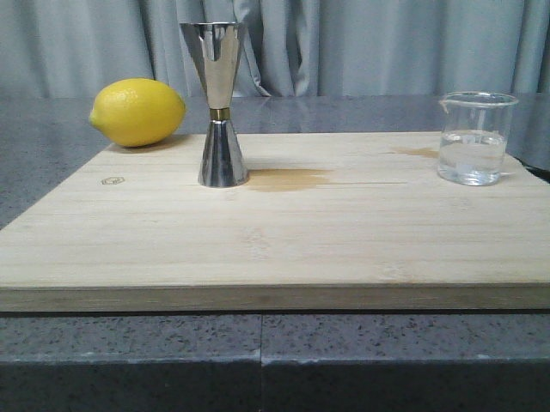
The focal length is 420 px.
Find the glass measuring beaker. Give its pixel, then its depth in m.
(472, 148), 0.300 m
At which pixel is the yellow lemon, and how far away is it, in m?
(131, 112), 0.377 m
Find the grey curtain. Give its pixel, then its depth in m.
(285, 48), 0.739 m
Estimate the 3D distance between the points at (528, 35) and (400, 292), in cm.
72.3
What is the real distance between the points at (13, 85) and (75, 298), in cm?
70.8
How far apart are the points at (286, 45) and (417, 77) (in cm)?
23.8
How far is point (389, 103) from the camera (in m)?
0.757
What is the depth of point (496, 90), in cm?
75.3
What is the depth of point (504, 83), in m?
0.748
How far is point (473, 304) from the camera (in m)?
0.206
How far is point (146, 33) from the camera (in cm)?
75.2
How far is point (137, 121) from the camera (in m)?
0.378
